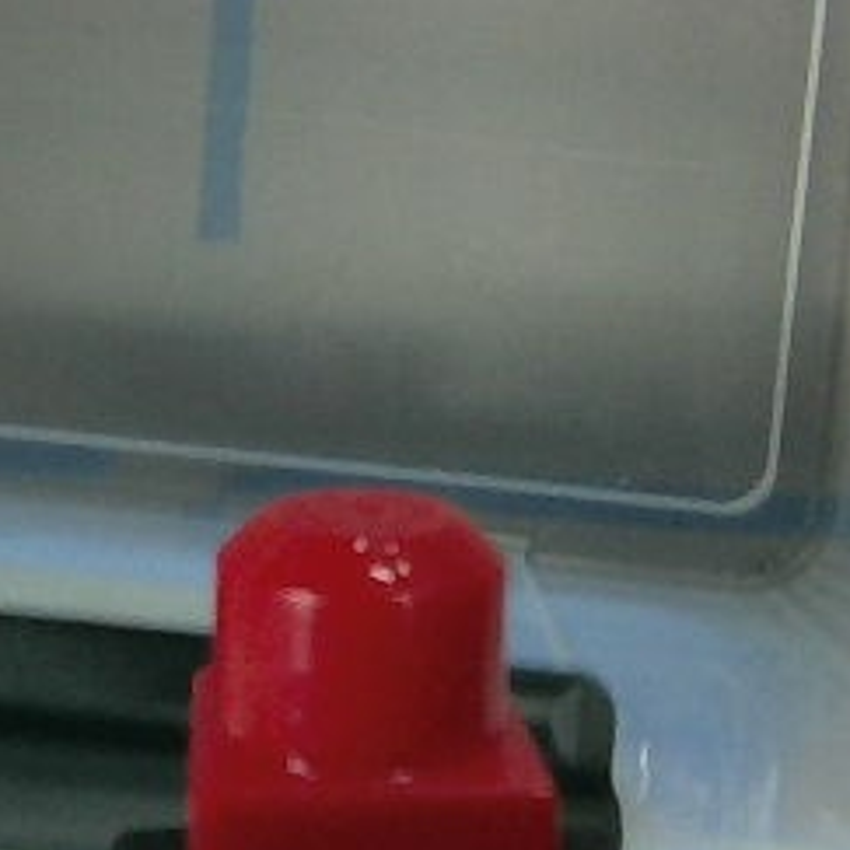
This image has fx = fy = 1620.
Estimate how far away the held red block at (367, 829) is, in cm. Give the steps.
Physical span ≈ 3.4 cm
Edges: (190, 829), (561, 829)
Span in the image = 561 - 190 = 371 px
Depth = focal length · physical span / span in the image = 1620 · 3.4 / 371 = 14.8 cm
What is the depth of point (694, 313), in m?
0.390
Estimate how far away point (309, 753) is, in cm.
15.2
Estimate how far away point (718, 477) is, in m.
0.390
